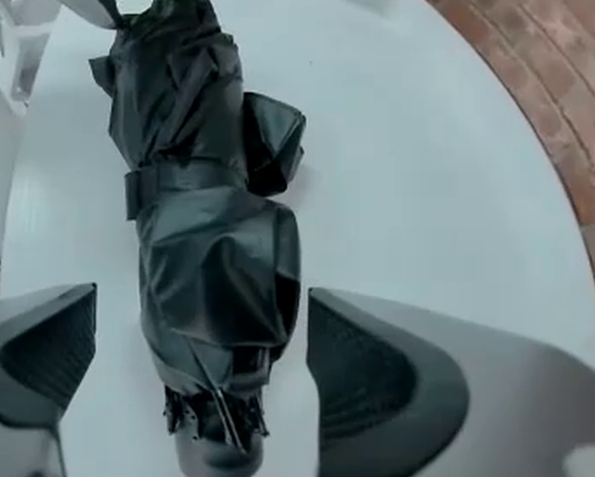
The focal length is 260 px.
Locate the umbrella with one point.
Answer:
[199, 197]

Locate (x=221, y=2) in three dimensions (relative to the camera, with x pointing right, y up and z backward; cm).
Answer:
(-7.9, 30.9, -25.2)

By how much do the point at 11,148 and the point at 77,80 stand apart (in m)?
0.469

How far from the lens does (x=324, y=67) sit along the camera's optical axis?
297 mm

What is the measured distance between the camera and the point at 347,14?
380mm

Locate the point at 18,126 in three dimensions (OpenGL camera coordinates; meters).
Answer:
(-0.626, 0.225, -0.341)

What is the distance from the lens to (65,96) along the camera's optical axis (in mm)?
133

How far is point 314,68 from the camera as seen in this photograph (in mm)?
287

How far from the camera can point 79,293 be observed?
63 millimetres

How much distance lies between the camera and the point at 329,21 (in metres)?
0.345

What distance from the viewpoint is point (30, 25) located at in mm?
233

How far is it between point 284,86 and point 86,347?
0.280 meters

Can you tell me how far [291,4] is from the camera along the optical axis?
1.045 feet
